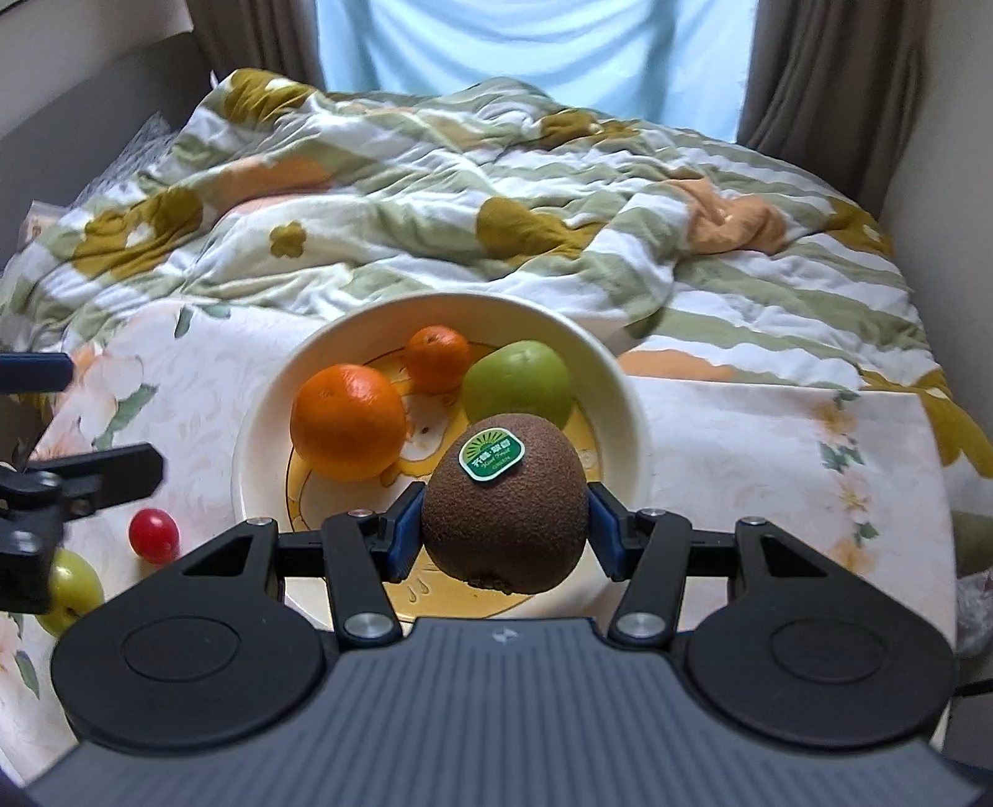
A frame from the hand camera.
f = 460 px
Would the brown kiwi have to shift left in the image to move horizontally toward the red cherry tomato at (153, 533)?
Answer:
yes
If you stood facing the lens, would the red cherry tomato at (153, 533) be on your right compared to the green apple?
Answer:
yes
Which of the brown kiwi or the red cherry tomato at (153, 533) would a ball rolled straight from the camera at constant speed take longer to hit, if aimed at each in turn?
Answer:
the red cherry tomato
